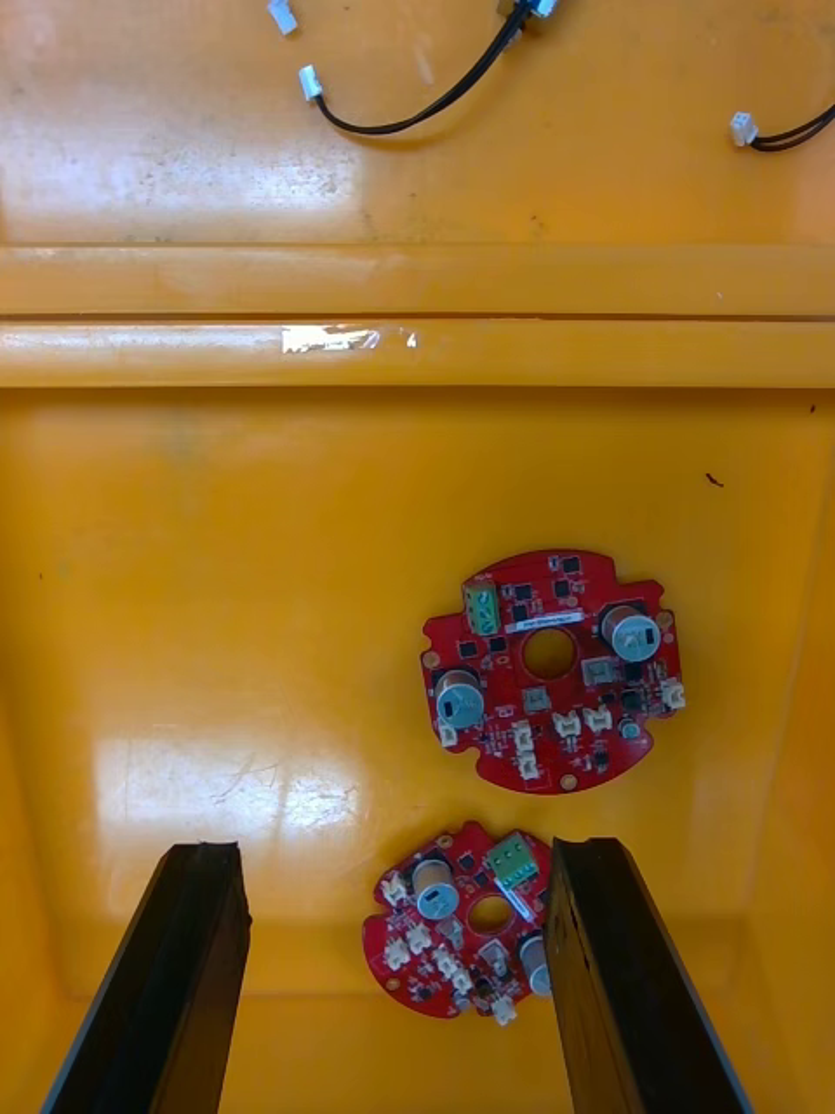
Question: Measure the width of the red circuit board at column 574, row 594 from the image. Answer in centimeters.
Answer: about 9.1 centimeters

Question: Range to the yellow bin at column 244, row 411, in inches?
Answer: about 9.0 inches

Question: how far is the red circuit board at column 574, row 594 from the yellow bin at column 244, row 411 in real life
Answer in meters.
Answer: about 0.130 meters

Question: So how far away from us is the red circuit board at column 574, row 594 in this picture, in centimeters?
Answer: about 24.1 centimeters

